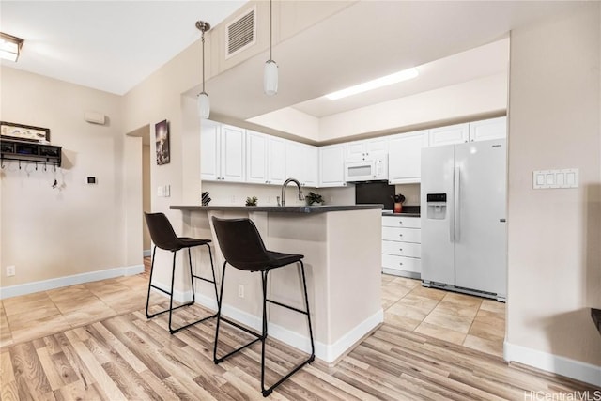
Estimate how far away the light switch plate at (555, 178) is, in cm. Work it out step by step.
Opposite edges: (532, 179), (579, 178)
Actual span ≈ 27.9 cm
Span in pixels = √((579 − 532)² + (179 − 178)²) = 47 px
Focal length ≈ 270 px
Distance from the camera = focal length × actual span / span in pixels = 270 × 27.9 / 47 = 160.3 cm
